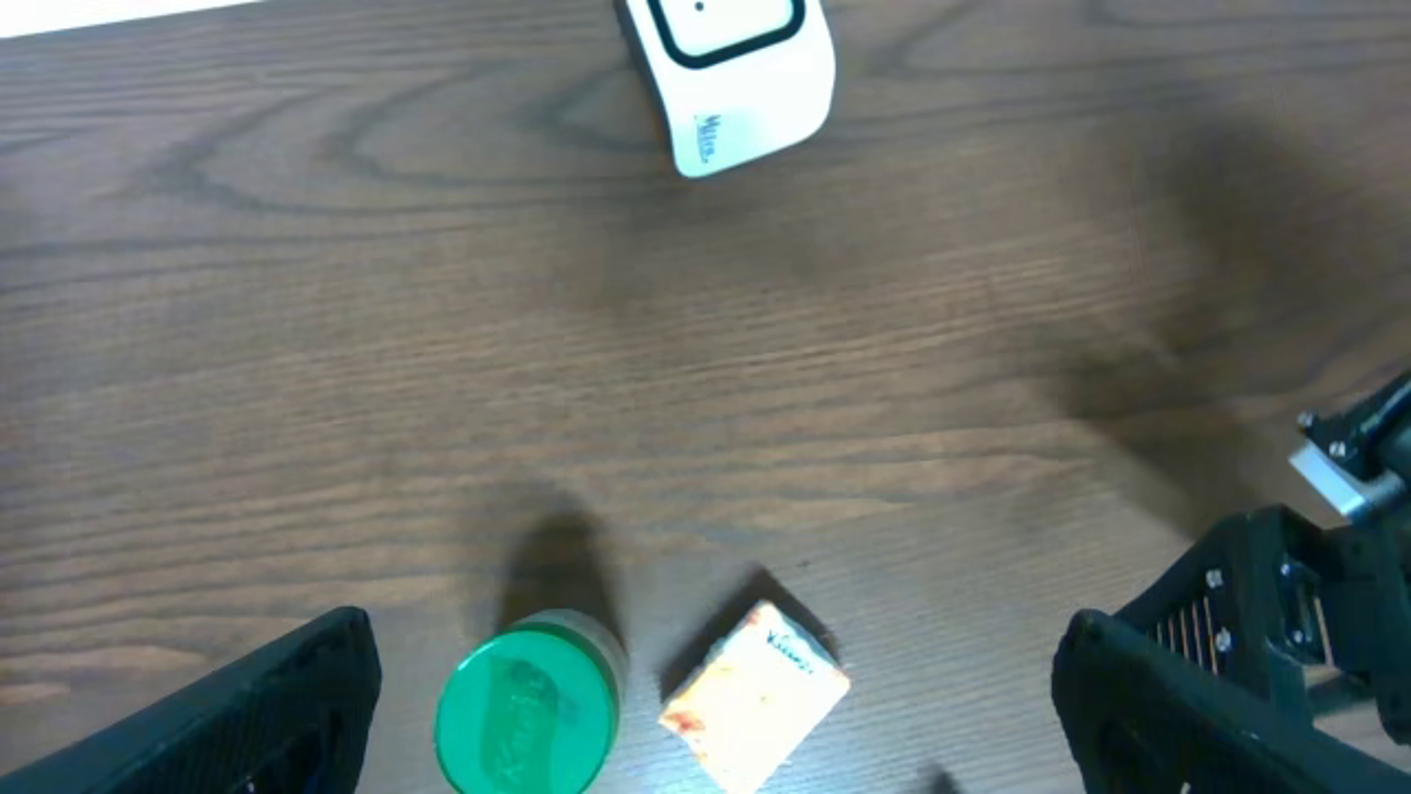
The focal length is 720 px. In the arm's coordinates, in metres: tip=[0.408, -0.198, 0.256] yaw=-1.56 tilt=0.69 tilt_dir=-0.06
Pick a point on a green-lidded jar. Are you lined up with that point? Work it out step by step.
Green-lidded jar: pixel (532, 695)
Where the gripper would land, going straight down: (674, 586)
Gap right in the image ≈ -0.052 m
Gap up in the image ≈ -0.037 m
Image right, in the arm's axes = (cos(yaw), sin(yaw)) = (cos(-1.56), sin(-1.56)) = (0.011, -1.000)
Image up, in the arm's axes = (-sin(yaw), cos(yaw)) = (1.000, 0.011)
Move = gap right × image right + gap up × image up = -0.052 × (0.011, -1.000) + (-0.037) × (1.000, 0.011) = (-0.038, 0.052) m
New position = tip + move = (0.408, -0.198) + (-0.038, 0.052) = (0.370, -0.146) m
Distance to move = √((-0.038)² + 0.052²) = 0.064 m
Lined up (within 0.02 m)? 0.064 ≥ 0.02, so no
